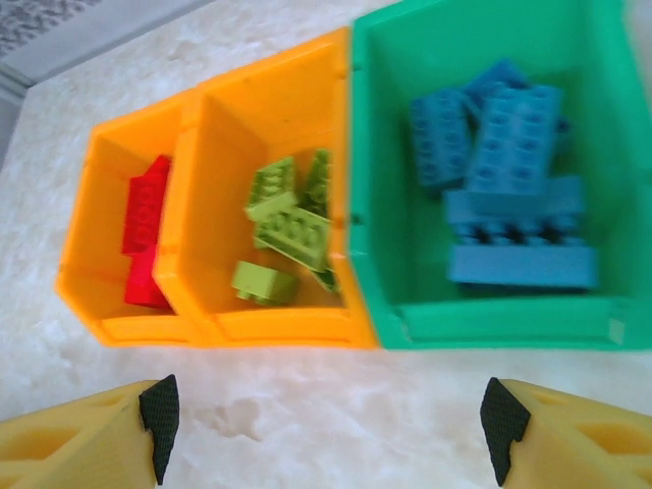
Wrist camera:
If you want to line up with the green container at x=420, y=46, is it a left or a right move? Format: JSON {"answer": "right"}
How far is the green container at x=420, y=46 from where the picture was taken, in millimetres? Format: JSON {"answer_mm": 227}
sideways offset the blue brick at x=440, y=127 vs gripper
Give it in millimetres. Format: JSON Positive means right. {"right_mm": 70}
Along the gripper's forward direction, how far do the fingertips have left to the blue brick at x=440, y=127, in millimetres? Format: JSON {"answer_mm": 183}
